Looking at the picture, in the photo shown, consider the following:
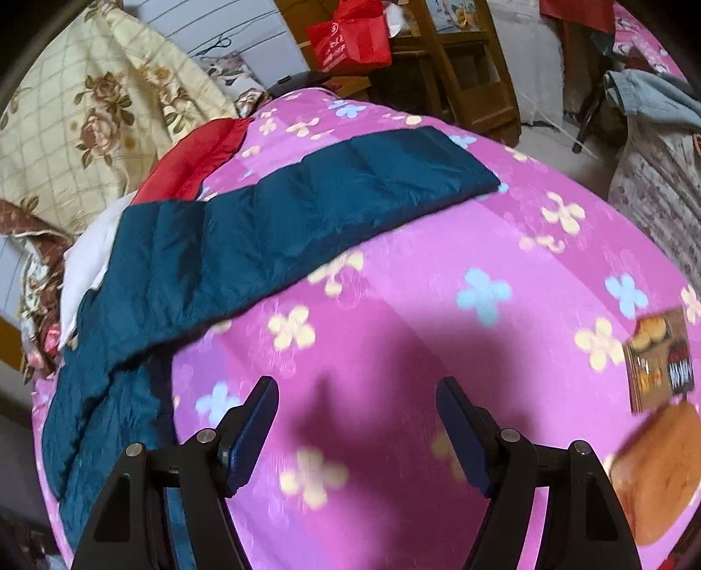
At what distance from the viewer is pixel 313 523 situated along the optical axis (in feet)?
0.447

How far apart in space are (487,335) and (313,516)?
0.541 feet

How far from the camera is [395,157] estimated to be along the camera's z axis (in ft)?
0.721

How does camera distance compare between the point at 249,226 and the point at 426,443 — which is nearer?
the point at 426,443

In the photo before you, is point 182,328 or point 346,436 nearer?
point 346,436

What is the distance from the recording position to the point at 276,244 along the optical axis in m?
0.218

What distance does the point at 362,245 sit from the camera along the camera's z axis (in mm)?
224

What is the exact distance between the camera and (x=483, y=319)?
0.538 feet

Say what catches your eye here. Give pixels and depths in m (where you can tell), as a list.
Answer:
- orange cushion (657, 469)
- red bag (350, 37)
- bedspread (438, 272): 0.191 m
- printed packet (657, 359)

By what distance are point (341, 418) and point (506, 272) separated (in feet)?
0.505

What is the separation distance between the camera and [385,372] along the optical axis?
0.560 feet

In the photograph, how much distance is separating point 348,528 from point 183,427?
0.559 feet

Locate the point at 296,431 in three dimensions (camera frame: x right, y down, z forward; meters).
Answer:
(-0.039, 0.082, 0.170)

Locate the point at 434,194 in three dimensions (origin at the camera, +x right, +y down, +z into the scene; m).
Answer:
(0.066, -0.095, 0.198)

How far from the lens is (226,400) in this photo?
0.198m

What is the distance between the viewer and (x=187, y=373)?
22.5 centimetres

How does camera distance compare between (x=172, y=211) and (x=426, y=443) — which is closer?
(x=426, y=443)

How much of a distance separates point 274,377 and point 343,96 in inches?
33.28
